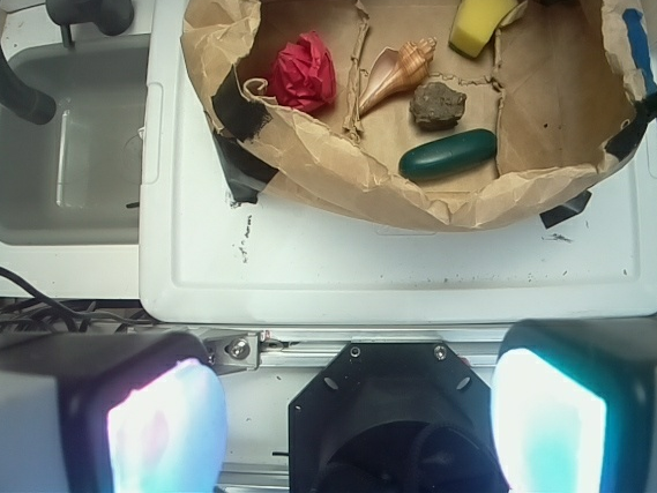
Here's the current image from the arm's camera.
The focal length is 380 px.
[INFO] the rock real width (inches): 1.5
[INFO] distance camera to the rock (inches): 10.3
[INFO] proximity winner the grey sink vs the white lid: white lid
